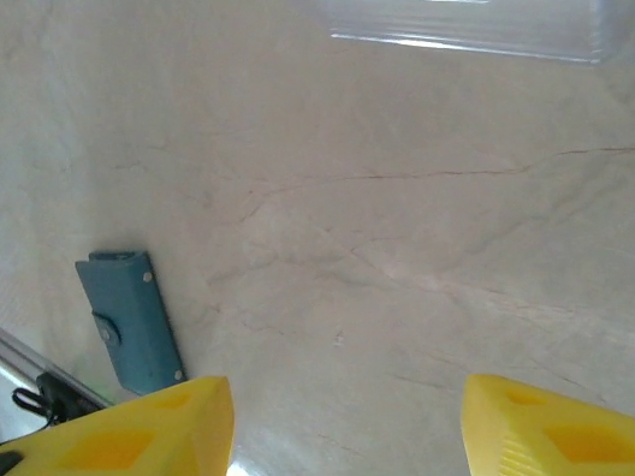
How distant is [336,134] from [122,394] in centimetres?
33.0

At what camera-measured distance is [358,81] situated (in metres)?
0.19

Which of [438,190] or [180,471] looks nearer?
[180,471]

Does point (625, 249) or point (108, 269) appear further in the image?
point (108, 269)

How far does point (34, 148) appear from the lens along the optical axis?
0.37m

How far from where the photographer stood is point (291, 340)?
267 millimetres

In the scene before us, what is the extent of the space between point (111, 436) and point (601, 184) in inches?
6.11

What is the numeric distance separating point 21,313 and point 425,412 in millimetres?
444

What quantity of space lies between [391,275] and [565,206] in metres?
0.08

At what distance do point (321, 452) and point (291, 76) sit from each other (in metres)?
0.21

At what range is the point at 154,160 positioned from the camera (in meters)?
0.29

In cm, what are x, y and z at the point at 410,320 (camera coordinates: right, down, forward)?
(4.2, 3.7, 21.5)

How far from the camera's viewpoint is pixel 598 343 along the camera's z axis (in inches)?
6.64

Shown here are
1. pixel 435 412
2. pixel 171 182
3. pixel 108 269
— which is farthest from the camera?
pixel 108 269

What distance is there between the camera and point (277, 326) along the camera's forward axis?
0.885 ft

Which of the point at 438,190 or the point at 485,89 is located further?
the point at 438,190

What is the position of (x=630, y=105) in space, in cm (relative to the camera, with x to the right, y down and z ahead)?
(9.7, -4.1, 13.9)

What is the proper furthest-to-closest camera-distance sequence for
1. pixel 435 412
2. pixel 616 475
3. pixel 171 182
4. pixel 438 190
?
pixel 171 182 → pixel 435 412 → pixel 438 190 → pixel 616 475

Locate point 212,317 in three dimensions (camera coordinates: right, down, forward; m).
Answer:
(-0.066, 0.050, 0.303)

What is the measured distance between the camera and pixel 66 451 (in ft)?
0.22

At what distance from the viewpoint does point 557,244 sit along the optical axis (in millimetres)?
166

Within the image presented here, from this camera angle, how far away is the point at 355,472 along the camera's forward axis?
0.891ft

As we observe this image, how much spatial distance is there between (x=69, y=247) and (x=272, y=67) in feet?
0.86
